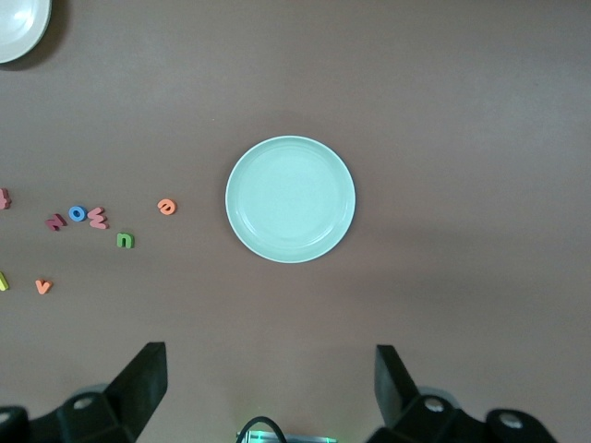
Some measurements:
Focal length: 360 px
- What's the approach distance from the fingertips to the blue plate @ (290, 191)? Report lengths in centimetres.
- roughly 41.1 cm
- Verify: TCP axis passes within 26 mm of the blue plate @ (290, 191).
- no
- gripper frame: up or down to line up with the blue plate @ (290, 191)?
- up
